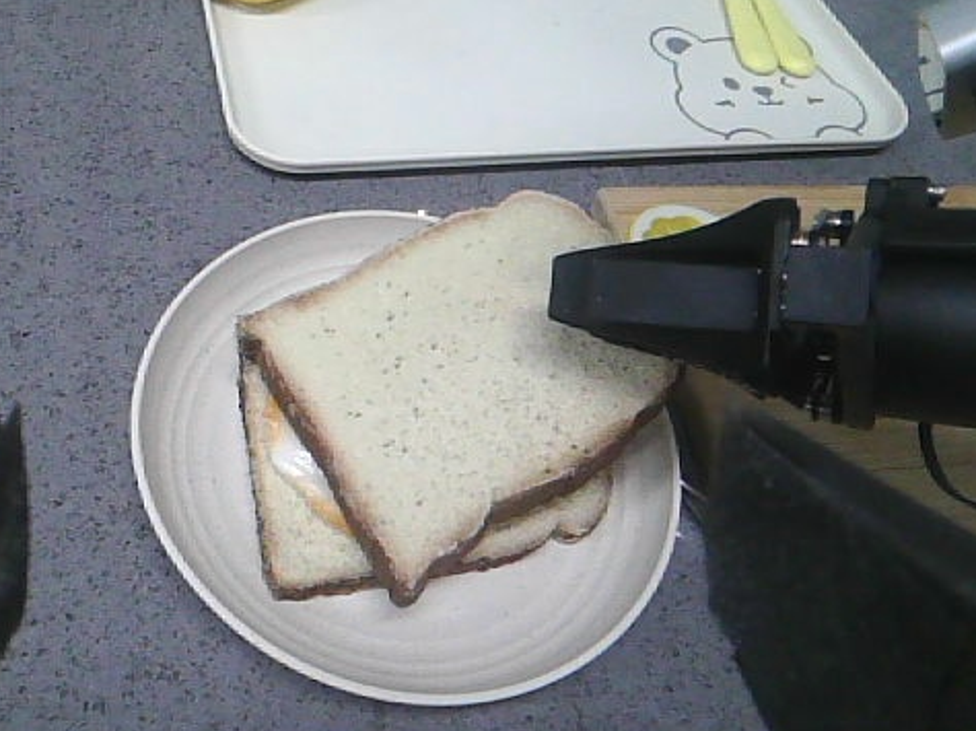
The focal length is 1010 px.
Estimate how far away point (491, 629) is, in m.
0.34
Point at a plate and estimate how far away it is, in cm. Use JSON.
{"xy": [497, 633], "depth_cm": 33.8}
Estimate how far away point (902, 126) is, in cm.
54.9
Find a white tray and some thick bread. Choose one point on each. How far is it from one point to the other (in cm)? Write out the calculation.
White tray: at (515, 15), depth ≈ 57.9 cm
Thick bread: at (447, 406), depth ≈ 35.1 cm
Difference in the image plane ≈ 19.7 cm
Depth difference = 57.9 - 35.1 = 22.8 cm
Distance = √(difference in the image plane² + depth difference²) = √(19.7² + 22.8²) = 30.1 cm
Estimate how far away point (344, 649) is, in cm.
32.5
